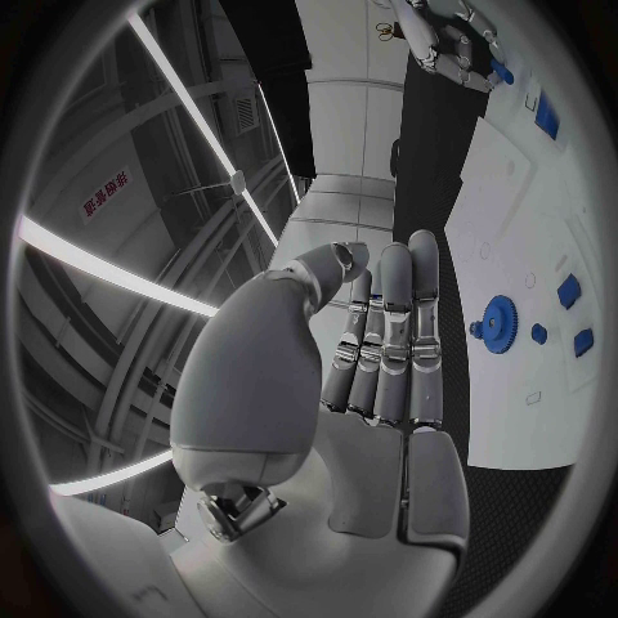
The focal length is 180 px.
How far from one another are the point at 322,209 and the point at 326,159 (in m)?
0.555

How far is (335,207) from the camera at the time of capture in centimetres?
215.2

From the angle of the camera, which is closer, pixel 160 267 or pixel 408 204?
pixel 408 204

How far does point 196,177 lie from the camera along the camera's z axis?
6.608ft

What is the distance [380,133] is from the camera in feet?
4.643

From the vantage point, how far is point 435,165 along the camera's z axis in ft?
1.202

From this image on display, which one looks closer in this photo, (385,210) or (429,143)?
(429,143)

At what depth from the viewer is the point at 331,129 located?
160.3cm

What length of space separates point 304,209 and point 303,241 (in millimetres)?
480

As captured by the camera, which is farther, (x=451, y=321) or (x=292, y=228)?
(x=292, y=228)

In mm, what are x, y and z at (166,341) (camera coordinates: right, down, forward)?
(-1844, 330, 1765)

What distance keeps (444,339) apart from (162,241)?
253.6 cm

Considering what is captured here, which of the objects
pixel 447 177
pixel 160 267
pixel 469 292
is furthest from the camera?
pixel 160 267

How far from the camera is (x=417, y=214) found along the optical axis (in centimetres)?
53.7

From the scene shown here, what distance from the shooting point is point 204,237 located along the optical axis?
6.142ft

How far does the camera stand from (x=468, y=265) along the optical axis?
0.229 meters

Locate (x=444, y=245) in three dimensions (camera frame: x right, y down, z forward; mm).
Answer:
(308, -119, 326)

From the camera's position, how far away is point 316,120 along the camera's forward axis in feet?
5.102

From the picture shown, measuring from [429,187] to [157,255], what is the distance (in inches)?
97.28

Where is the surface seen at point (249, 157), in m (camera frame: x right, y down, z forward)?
(-1.355, -2.640, 3.123)

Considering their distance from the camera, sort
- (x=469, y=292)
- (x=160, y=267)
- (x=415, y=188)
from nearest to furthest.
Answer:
(x=469, y=292)
(x=415, y=188)
(x=160, y=267)

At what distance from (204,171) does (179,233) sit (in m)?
0.933

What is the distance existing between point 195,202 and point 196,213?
0.489ft
